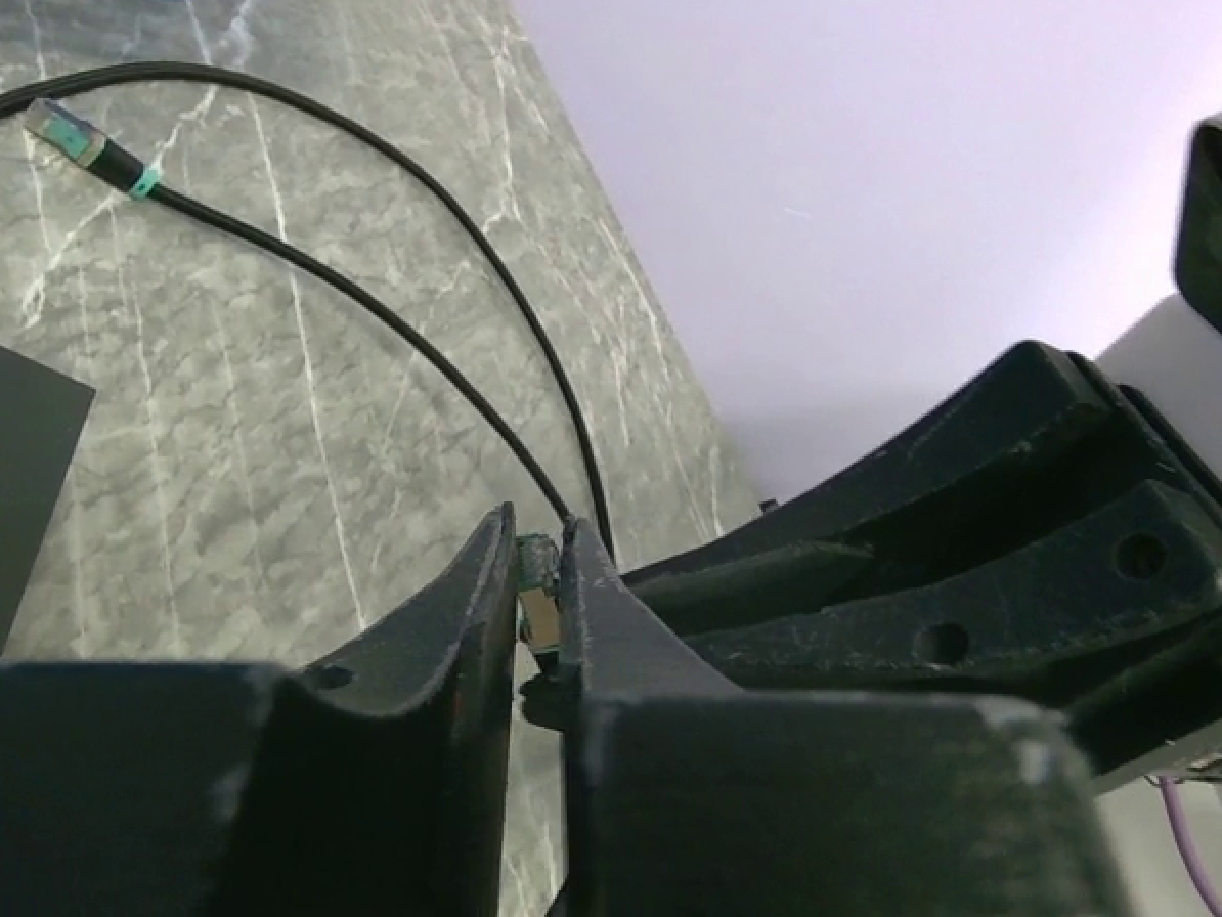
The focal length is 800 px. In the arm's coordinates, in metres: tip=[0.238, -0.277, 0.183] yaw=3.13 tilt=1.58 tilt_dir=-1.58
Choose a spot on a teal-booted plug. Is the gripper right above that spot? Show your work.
Teal-booted plug: at (48, 119)
Spot straight below the gripper: (91, 728)
Offset right in the image ≈ -0.100 m
Offset up in the image ≈ 0.192 m
Image right, in the arm's axes = (cos(yaw), sin(yaw)) = (cos(3.13), sin(3.13)) = (-1.000, 0.012)
Image up, in the arm's axes = (-sin(yaw), cos(yaw)) = (-0.012, -1.000)
Move = offset right · image right + offset up · image up = -0.100 · (-1.000, 0.012) + 0.192 · (-0.012, -1.000) = (0.098, -0.193) m
New position = tip + move = (0.238, -0.277) + (0.098, -0.193) = (0.336, -0.470) m
Length of the move = √(0.098² + (-0.193)²) = 0.216 m
Lined up (within 0.02 m)? 0.216 ≥ 0.02, so no
